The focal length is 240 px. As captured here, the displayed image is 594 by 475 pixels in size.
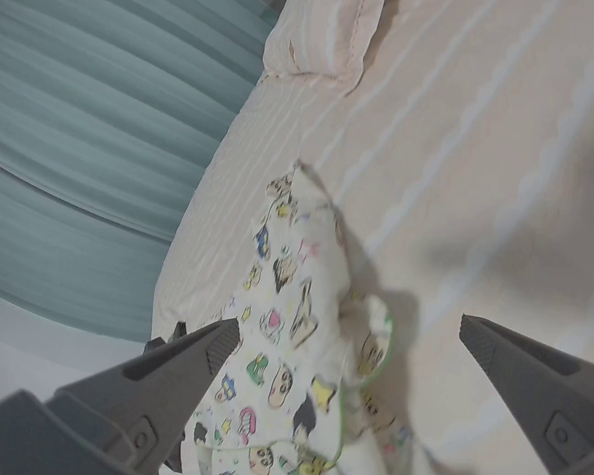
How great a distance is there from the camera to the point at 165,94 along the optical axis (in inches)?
45.37

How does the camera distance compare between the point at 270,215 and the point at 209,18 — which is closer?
the point at 270,215

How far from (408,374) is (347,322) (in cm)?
5.9

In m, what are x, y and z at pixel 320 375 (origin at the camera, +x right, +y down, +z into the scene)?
(0.012, 0.087, 0.140)

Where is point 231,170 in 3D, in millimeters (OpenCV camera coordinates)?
(-204, -199, 704)

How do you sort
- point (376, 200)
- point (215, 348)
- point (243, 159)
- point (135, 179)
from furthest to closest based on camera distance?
point (135, 179) → point (243, 159) → point (376, 200) → point (215, 348)

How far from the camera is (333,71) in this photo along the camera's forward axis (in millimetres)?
329

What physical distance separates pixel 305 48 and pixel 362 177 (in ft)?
1.013

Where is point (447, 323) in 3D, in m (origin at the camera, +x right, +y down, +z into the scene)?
(0.096, 0.060, 0.133)

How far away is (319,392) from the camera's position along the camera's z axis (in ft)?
0.448

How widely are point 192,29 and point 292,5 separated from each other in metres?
0.842

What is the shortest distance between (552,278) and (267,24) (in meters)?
1.661

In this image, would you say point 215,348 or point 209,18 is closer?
point 215,348

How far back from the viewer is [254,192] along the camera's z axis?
46.8cm

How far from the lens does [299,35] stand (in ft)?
1.159

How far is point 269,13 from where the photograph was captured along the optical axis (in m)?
1.050

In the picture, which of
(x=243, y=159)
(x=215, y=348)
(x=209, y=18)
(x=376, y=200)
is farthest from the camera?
(x=209, y=18)

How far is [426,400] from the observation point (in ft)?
0.425

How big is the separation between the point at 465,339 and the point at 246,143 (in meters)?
0.706

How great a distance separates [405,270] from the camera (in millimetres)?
168

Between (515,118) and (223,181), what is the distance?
2.446ft

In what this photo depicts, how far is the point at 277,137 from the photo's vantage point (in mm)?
467

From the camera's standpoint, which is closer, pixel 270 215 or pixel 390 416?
pixel 390 416
